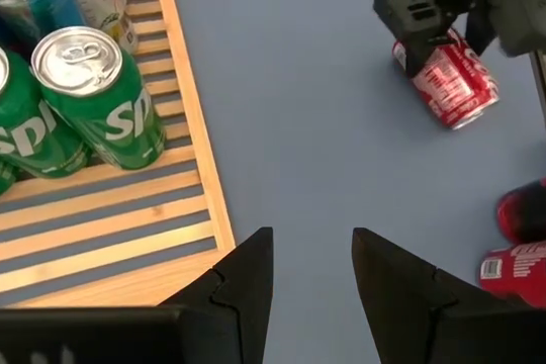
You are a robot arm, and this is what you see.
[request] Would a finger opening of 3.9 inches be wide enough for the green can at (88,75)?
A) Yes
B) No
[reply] A
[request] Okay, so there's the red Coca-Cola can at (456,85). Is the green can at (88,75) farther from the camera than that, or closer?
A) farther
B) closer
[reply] B
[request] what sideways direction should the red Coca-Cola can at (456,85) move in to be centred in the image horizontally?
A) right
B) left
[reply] B
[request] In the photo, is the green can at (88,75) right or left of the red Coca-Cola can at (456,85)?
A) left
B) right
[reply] A
